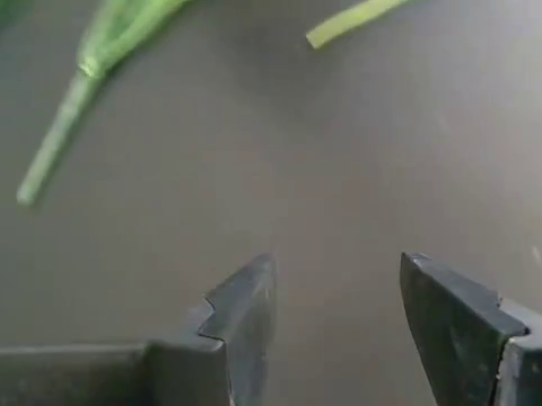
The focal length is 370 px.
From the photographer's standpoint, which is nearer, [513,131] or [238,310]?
[238,310]

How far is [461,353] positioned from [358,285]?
0.385ft

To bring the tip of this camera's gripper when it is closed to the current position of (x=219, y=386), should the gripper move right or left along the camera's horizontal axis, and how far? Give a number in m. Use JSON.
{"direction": "left", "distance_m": 0.031}

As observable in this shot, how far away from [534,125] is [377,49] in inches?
4.13

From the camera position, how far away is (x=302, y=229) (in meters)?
0.203

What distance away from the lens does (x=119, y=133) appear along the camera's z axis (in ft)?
0.842

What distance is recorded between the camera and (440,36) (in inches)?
8.74

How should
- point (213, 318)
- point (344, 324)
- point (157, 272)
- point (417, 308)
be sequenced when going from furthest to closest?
point (157, 272)
point (344, 324)
point (417, 308)
point (213, 318)

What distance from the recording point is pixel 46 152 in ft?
0.872

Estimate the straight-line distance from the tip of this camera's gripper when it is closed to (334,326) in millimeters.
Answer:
87

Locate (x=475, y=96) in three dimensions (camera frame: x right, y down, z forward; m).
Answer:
(0.121, -0.063, 0.203)

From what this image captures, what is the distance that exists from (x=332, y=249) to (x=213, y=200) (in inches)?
3.01

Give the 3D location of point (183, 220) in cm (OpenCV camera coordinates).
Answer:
(-5.0, 1.0, 22.3)

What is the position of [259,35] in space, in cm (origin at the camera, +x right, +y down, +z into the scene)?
(-0.8, -11.6, 25.7)

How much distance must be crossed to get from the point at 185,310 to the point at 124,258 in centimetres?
5.1

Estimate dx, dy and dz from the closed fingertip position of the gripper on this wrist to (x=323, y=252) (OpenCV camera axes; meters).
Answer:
(0.005, 0.008, 0.088)

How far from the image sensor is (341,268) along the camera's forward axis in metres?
0.190

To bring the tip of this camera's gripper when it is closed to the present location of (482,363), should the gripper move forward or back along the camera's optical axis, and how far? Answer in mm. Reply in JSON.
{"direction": "back", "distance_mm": 45}

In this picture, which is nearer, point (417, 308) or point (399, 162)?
point (417, 308)

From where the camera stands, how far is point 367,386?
16.9 centimetres

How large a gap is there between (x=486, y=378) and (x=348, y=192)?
147 millimetres

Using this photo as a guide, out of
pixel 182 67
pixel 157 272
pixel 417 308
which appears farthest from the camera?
pixel 182 67

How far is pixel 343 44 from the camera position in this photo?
0.778 ft

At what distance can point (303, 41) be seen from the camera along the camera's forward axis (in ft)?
0.807

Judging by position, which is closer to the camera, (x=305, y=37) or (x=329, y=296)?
(x=329, y=296)

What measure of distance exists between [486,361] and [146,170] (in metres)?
0.219

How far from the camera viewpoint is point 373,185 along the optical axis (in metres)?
0.201
